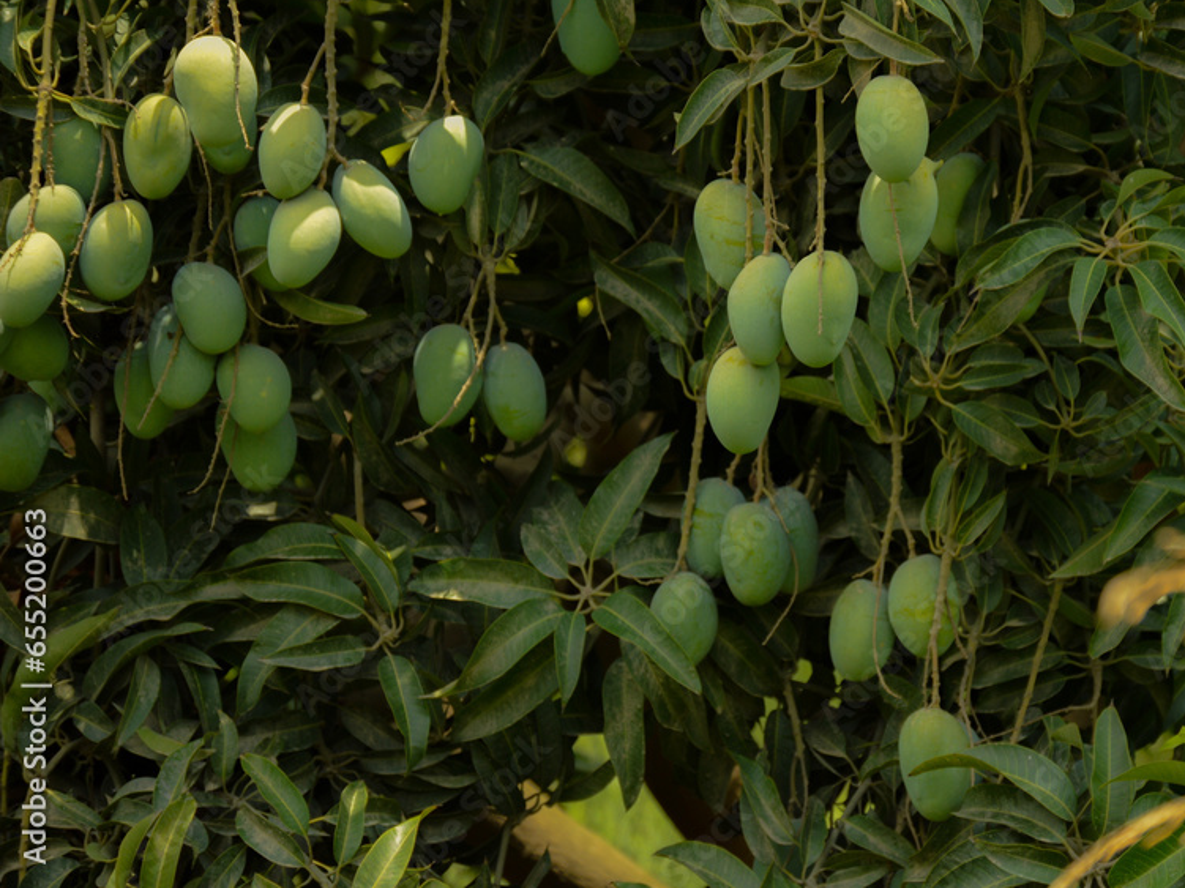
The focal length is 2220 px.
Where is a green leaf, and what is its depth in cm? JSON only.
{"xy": [1018, 773], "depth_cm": 196.6}
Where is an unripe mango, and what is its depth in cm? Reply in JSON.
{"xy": [931, 746], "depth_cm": 203.6}
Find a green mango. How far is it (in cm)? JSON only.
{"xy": [819, 308], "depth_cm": 187.4}
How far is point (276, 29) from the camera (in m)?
2.224
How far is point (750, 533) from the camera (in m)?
2.071
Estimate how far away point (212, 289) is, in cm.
208.0
